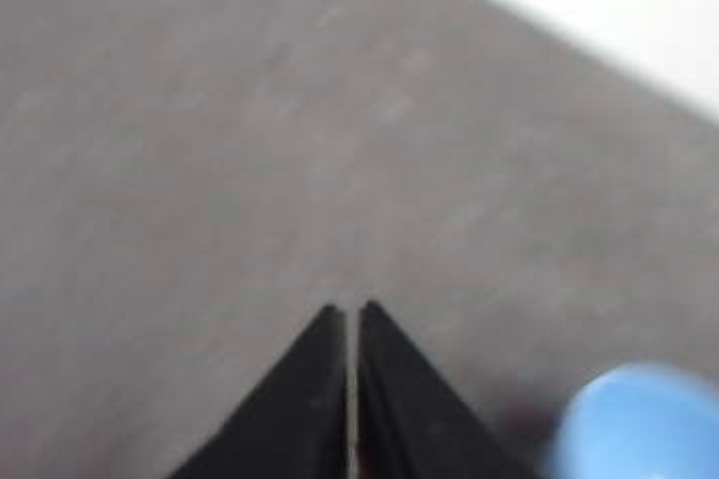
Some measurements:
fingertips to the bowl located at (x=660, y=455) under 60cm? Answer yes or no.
Yes.
